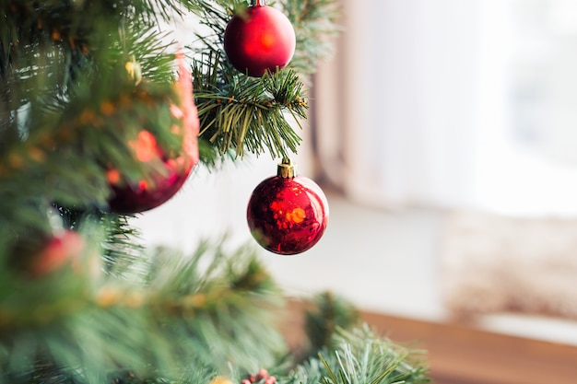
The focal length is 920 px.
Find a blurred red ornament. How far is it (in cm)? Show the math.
Pixel: (160, 158)
Edges: (131, 212), (190, 74)
Size in pixels = √((190 − 131)² + (212 − 74)²) = 150 px
True size ≈ 9.0 cm
Distance from the camera = focal length × true size / size in pixels = 920 × 9.0 / 150 = 55.2 cm
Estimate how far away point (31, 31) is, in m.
0.616
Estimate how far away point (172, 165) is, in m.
0.549
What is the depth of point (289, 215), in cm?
71.4
